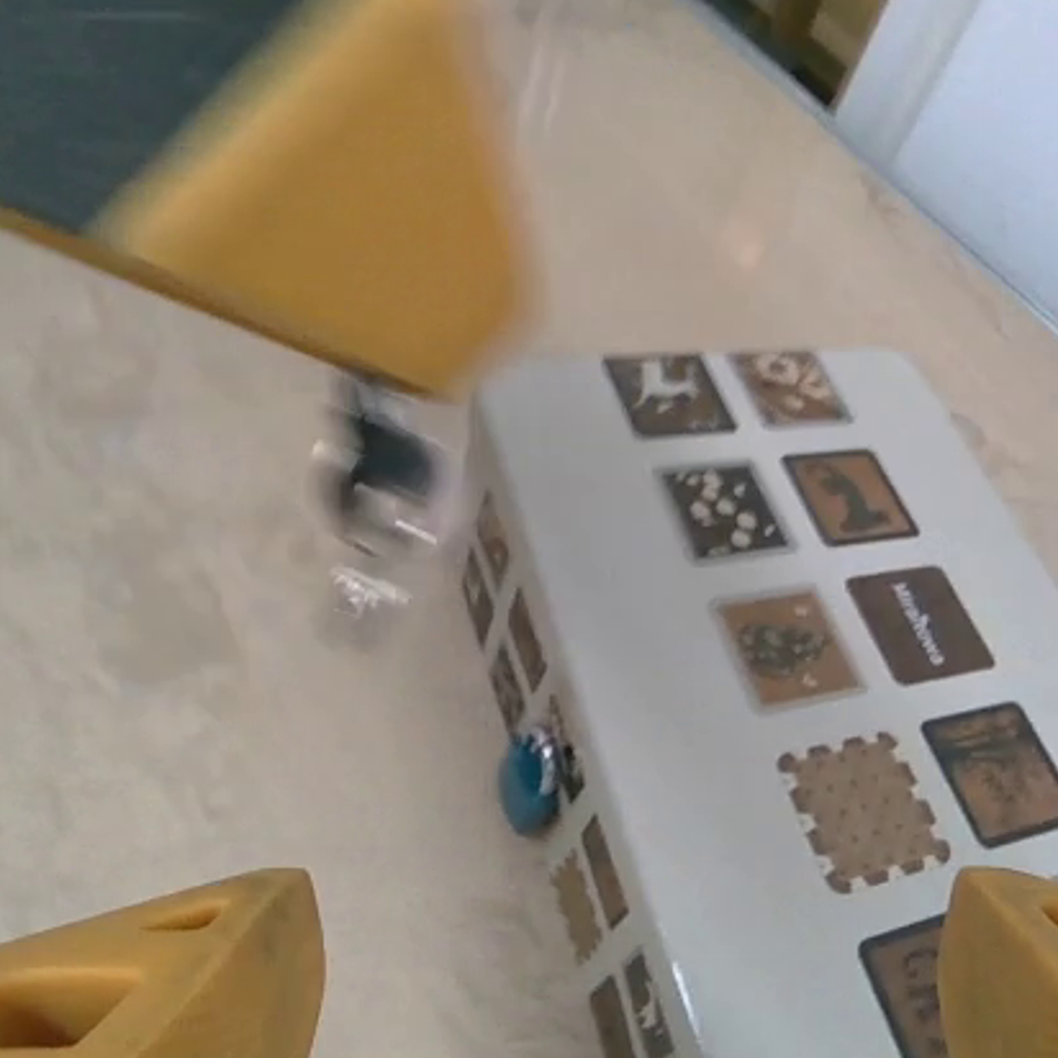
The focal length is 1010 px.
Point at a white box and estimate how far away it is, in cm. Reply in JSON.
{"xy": [838, 686], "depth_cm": 29.2}
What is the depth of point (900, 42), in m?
0.71
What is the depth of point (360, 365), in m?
0.10
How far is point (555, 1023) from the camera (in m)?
0.30
